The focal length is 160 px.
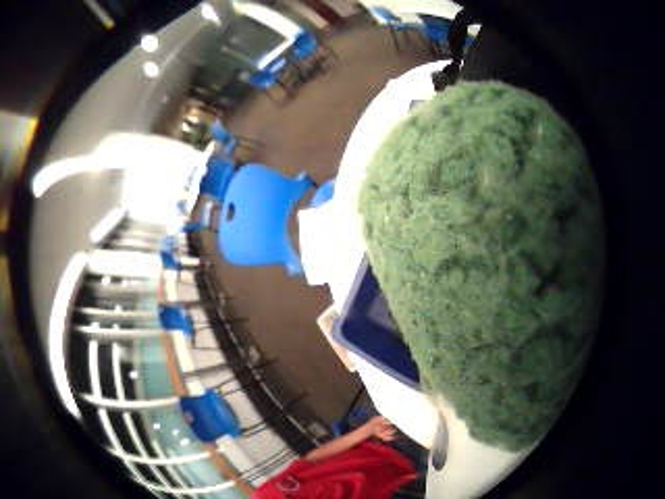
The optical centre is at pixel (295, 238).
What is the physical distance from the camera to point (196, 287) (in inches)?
95.01

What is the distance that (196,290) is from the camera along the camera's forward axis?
237.0cm

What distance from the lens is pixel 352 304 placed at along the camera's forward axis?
0.22 metres

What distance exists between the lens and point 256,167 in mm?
701

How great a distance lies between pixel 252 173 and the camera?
694 mm

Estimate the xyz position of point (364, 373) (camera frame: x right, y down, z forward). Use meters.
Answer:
(0.143, 0.279, 0.254)

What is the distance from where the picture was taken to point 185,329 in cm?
129.7

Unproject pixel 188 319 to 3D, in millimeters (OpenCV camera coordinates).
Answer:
(-1148, 862, 1406)

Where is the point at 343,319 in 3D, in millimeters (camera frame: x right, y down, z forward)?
(73, 121, 220)

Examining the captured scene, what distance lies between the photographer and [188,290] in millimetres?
2288

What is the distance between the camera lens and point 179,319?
4.416 feet

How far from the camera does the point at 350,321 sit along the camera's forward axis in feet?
0.76
